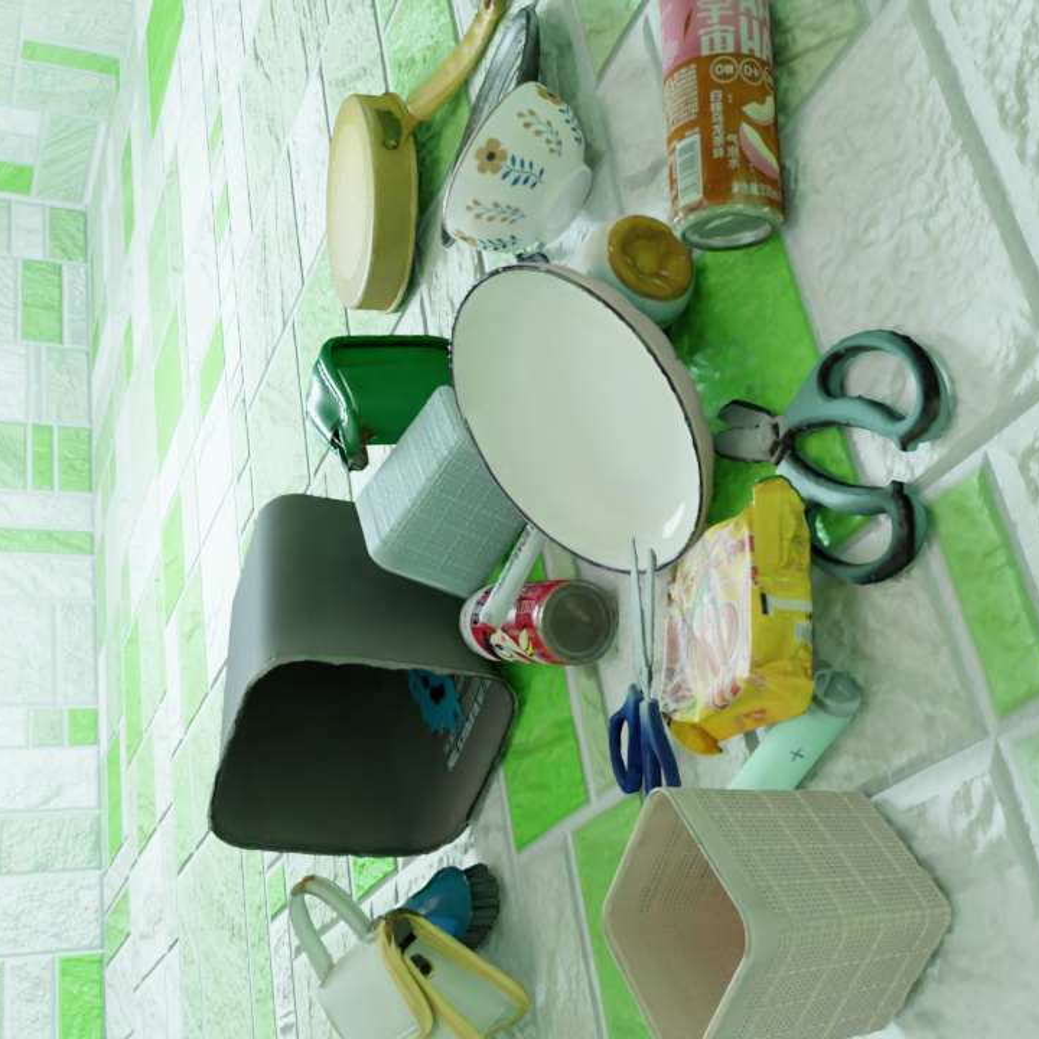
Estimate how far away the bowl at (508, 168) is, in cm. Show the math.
Opposite edges: (561, 98), (475, 249)
True size across the line of sight ≈ 11.3 cm
Size in the image = √((561 − 475)² + (249 − 98)²) = 174 px
Focal length ≈ 1320 px
Distance from the camera = focal length × true size ÷ size in the image = 1320 × 11.3 ÷ 174 = 85.7 cm
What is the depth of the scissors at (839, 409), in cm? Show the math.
Opposite edges: (861, 331), (860, 585)
True size across the line of sight ≈ 12.2 cm
Size in the image = √((861 − 860)² + (585 − 331)²) = 254 px
Distance from the camera = focal length × true size ÷ size in the image = 1320 × 12.2 ÷ 254 = 63.4 cm
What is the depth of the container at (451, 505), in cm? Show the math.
Opposite edges: (469, 431), (373, 561)
True size across the line of sight ≈ 11.2 cm
Size in the image = √((469 − 373)² + (561 − 431)²) = 162 px
Distance from the camera = focal length × true size ÷ size in the image = 1320 × 11.2 ÷ 162 = 91.3 cm
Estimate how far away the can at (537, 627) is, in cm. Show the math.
Opposite edges: (458, 622), (617, 622)
True size across the line of sight ≈ 10.3 cm
Size in the image = 617 − 458 = 159 px
Distance from the camera = focal length × true size ÷ size in the image = 1320 × 10.3 ÷ 159 = 85.5 cm
